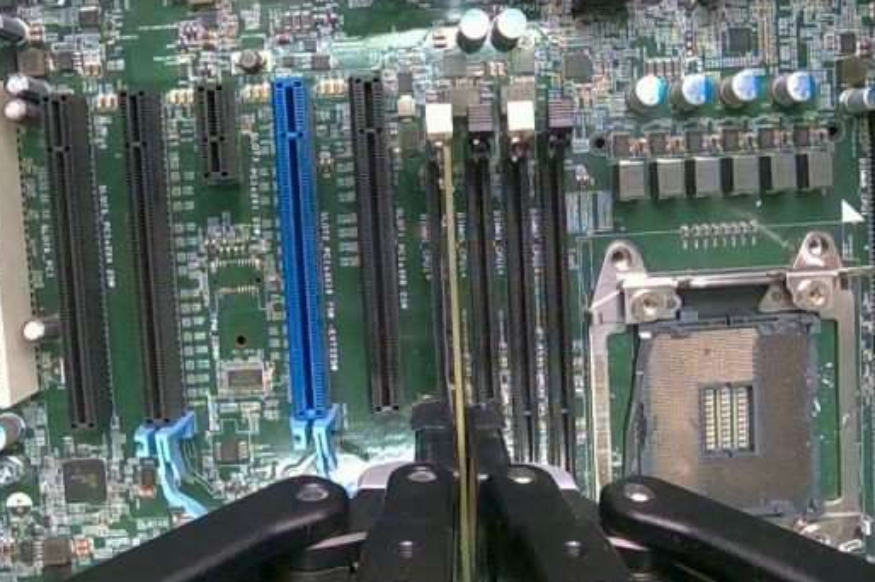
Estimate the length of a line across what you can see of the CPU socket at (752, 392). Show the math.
True span ≈ 7.7 cm
Endpoints: (590, 398), (857, 389)
Span in the image = √((857 - 590)² + (398 - 389)²) = 267 px
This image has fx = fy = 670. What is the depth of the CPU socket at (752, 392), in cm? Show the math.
Distance from the camera = focal length · true span / span in the image = 670 · 7.7 / 267 = 19.3 cm
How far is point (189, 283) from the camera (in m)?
0.186
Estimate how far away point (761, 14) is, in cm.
18.6
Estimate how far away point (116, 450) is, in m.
0.188
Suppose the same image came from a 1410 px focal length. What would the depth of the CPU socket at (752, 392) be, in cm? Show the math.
Distance from the camera = focal length · true span / span in the image = 1410 · 7.7 / 267 = 40.7 cm
